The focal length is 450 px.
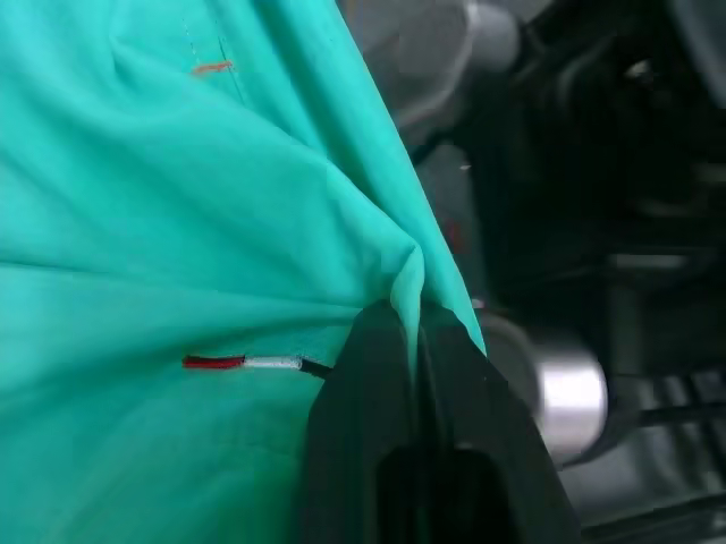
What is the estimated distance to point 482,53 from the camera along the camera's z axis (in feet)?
1.079

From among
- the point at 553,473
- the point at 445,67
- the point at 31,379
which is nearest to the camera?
the point at 553,473

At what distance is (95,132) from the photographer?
9.7cm

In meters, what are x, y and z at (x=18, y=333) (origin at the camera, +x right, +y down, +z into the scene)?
(-0.070, 0.012, 0.090)

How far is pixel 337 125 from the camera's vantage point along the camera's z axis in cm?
9.9

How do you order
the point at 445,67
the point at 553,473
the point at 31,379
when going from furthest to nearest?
the point at 445,67, the point at 31,379, the point at 553,473

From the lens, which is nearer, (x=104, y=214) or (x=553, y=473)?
(x=553, y=473)

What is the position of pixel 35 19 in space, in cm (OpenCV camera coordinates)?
(-7.4, -5.8, 9.9)

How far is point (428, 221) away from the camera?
0.095 metres

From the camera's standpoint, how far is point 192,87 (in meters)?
0.099

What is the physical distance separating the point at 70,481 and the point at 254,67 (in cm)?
9.7

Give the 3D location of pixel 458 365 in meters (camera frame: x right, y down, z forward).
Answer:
(0.015, 0.014, 0.071)

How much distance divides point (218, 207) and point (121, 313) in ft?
0.098

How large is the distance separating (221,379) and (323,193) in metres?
0.045

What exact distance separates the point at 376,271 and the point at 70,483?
0.234 feet

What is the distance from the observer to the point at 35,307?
92 millimetres

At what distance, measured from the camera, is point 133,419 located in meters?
0.090

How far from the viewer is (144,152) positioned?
97mm

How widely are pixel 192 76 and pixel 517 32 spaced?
0.296 meters

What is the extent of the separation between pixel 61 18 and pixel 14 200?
43 mm

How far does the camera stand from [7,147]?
0.097 metres

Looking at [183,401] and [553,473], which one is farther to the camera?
[183,401]

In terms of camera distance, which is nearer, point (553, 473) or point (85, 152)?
point (553, 473)
